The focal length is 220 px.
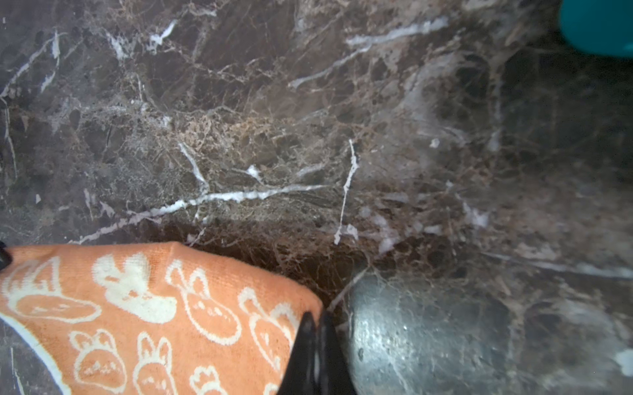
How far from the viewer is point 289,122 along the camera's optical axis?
0.430 feet

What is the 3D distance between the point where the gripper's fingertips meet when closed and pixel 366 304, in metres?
0.04

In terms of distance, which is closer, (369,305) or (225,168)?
(369,305)

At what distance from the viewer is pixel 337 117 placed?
122mm

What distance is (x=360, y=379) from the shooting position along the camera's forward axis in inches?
5.09

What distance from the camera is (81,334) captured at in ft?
0.58

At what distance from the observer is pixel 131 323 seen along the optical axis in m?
0.17

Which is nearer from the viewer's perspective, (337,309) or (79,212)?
(337,309)

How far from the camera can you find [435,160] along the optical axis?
10.8cm

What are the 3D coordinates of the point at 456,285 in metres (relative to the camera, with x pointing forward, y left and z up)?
(0.109, -0.070, -0.041)

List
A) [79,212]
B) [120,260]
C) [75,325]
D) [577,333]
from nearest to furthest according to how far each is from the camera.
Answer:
1. [577,333]
2. [120,260]
3. [75,325]
4. [79,212]

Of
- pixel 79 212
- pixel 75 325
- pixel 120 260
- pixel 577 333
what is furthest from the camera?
pixel 79 212

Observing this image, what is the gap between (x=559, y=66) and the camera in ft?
0.30

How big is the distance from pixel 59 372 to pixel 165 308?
135mm

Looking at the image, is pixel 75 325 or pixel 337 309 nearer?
pixel 337 309

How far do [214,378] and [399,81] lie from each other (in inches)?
8.34

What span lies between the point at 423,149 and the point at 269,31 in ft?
0.36

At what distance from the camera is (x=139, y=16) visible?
0.16 metres

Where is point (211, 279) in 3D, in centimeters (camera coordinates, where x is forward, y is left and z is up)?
(12.8, 6.0, -4.4)

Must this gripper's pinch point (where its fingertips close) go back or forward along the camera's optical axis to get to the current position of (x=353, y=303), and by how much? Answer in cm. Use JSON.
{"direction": "forward", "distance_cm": 3.3}

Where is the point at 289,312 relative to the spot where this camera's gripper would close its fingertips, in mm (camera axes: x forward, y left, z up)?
(17, 12, -4)

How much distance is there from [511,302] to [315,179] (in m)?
0.11

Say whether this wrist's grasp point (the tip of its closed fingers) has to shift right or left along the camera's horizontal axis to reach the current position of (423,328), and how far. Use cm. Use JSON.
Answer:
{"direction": "right", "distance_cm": 5.8}

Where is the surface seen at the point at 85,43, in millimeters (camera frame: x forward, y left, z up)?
(186, 193, 122)

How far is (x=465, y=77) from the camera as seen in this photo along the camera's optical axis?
101 millimetres

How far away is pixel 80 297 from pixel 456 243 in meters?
0.25

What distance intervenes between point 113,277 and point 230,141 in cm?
11.4
